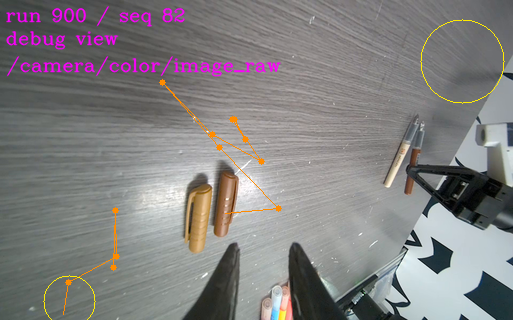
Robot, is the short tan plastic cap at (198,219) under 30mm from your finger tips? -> No
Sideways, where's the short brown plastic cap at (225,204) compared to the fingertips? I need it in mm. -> Left 30mm
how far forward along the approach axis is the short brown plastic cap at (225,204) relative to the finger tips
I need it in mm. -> 52mm
